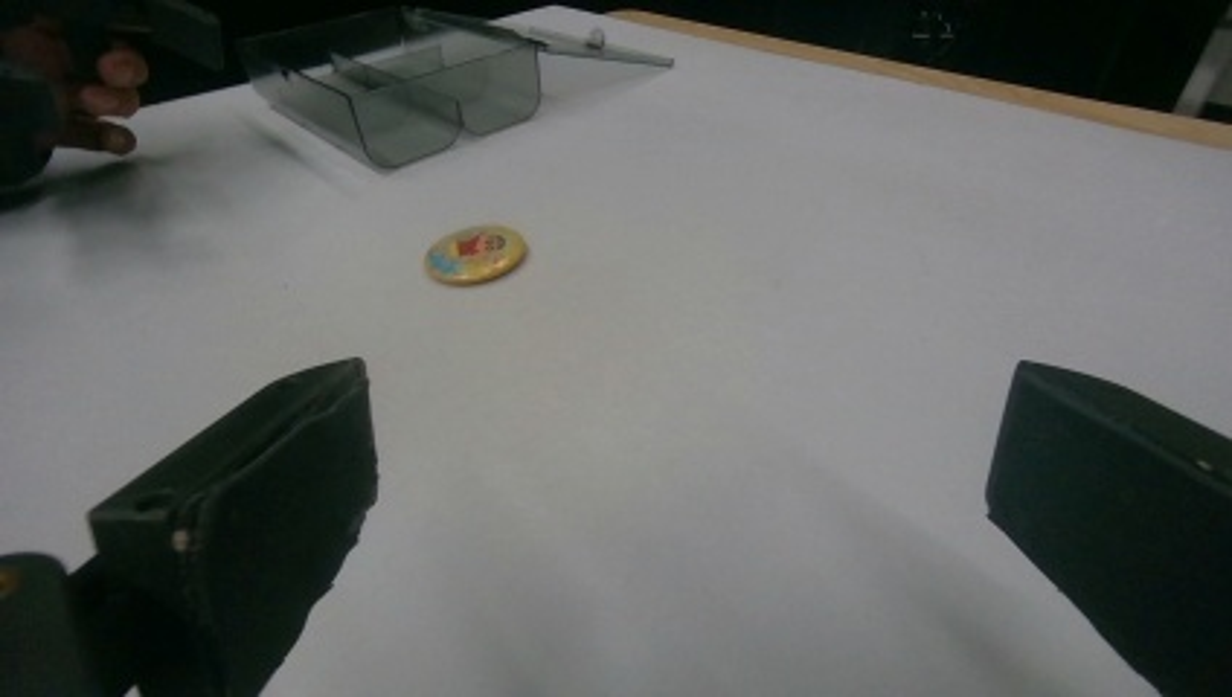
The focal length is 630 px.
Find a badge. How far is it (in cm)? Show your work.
Position in the image: (477, 257)
Opposite edges: (424, 264), (528, 247)
Size in the image = √((528 - 424)² + (264 - 247)²) = 105 px
Physical size ≈ 4.5 cm
Distance = focal length × physical size / size in the image = 630 × 4.5 / 105 = 27.0 cm
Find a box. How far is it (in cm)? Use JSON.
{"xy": [399, 88], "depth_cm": 33.9}
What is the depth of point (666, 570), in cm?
16.0
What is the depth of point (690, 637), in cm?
14.7
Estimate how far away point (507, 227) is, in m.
0.300
